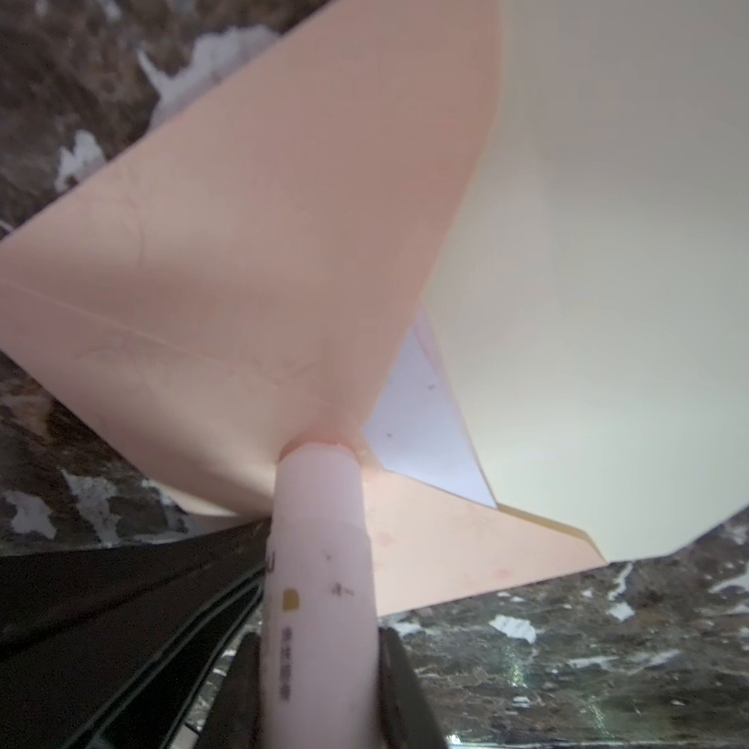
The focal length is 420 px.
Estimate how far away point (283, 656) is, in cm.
7.7
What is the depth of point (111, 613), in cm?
9.1
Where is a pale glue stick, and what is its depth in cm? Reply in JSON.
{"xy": [320, 599], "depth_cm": 8.2}
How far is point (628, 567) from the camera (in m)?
0.140
